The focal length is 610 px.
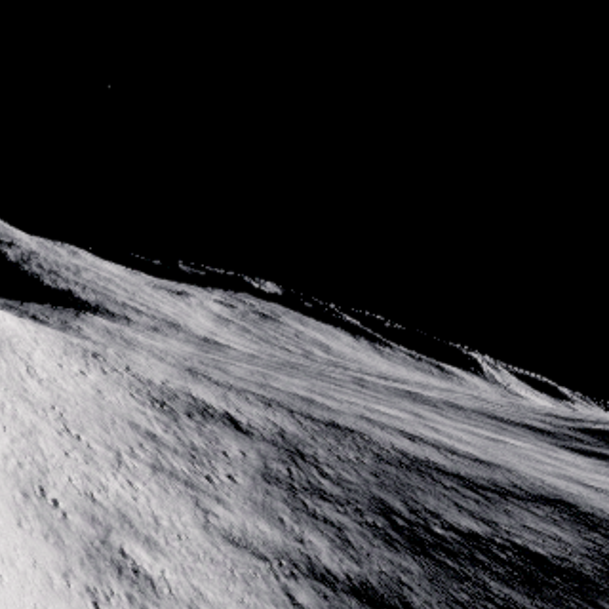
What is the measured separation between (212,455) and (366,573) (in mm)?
17653

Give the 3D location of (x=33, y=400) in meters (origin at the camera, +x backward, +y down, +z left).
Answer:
(-43.96, 7.66, 21.19)

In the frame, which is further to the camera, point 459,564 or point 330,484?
point 330,484

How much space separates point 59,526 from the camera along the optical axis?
3047 cm

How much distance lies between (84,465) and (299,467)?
1124 inches

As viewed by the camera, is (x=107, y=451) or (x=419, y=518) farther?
(x=419, y=518)

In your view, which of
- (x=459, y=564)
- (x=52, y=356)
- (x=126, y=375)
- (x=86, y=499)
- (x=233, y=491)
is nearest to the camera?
(x=86, y=499)

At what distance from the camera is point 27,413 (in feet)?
134

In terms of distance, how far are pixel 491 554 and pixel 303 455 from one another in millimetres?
20640

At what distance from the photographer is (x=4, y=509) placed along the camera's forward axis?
2840cm

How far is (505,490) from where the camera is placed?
79.5 meters

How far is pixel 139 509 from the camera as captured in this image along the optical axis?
125 feet

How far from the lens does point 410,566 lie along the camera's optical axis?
49745 mm

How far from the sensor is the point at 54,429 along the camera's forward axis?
41.6 meters

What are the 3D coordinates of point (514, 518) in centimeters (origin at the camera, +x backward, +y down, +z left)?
(-6904, 2373, -2199)

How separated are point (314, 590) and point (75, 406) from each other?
2449 cm

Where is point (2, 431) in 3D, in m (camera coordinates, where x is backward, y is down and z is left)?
(-35.77, 8.27, 19.42)

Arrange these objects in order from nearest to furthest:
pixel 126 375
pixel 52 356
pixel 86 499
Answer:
pixel 86 499 < pixel 52 356 < pixel 126 375

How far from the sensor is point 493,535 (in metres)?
62.2

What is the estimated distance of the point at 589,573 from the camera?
5877 cm

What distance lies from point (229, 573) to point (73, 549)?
11.3m

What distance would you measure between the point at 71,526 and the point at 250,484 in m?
23.6

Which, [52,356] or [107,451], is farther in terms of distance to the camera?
[52,356]
